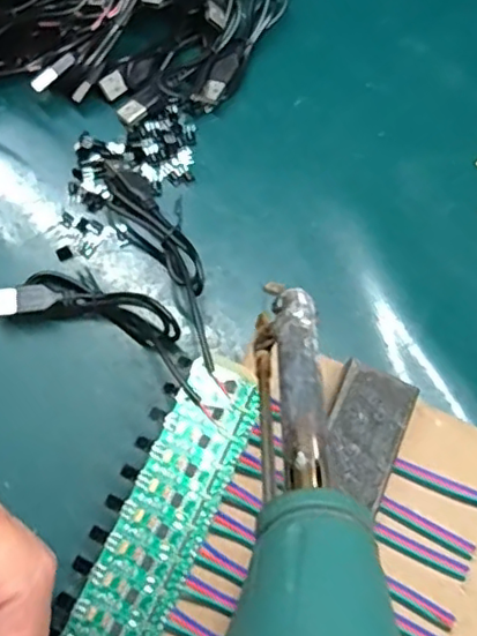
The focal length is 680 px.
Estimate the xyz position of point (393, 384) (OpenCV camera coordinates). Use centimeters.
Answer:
(6.1, 2.6, 27.4)

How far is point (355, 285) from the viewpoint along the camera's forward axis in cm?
33.5

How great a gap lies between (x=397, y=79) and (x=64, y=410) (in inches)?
9.82

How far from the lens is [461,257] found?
34.2cm

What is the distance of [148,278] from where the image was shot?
1.099 feet

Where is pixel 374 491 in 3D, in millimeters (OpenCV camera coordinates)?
(51, 63, 262)

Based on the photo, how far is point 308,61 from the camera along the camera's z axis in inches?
14.60

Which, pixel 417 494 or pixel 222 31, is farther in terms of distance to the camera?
pixel 222 31

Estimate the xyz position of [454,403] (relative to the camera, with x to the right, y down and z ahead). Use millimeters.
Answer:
(99, 38, 318)

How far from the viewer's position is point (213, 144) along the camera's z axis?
0.356 meters

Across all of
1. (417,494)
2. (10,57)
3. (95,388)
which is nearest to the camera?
(417,494)

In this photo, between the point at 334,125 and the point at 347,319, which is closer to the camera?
the point at 347,319

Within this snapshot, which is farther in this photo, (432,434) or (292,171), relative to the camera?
(292,171)

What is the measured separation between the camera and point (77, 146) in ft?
1.141

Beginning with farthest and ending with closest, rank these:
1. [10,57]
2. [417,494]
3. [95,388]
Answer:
1. [10,57]
2. [95,388]
3. [417,494]

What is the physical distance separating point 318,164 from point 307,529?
242 millimetres

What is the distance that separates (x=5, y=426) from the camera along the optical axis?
313mm

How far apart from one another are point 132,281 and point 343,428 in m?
0.129

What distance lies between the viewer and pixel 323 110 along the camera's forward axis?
0.364 m

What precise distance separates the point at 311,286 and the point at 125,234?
96mm

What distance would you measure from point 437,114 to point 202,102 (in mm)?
129

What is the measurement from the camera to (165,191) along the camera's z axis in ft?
1.136

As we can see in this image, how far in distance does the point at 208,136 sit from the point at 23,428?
0.172 m
